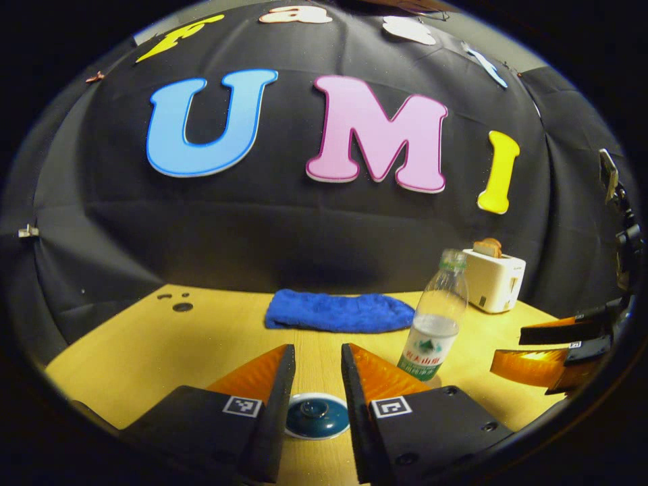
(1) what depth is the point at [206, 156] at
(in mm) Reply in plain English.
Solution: The z-distance from the camera to the point at [206, 156] is 370 millimeters.
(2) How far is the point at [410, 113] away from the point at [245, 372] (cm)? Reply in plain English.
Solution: Measured point to point, the point at [410, 113] and the point at [245, 372] are 57.0 centimeters apart.
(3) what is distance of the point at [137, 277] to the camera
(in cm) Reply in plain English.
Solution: The depth of the point at [137, 277] is 48.6 centimeters.
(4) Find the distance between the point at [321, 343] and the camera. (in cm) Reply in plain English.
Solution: The point at [321, 343] lies at roughly 36.6 centimeters from the camera.
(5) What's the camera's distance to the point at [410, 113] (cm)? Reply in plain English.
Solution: From where the picture was taken, the point at [410, 113] is about 38.8 centimeters away.
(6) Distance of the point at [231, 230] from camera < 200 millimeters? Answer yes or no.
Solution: No.
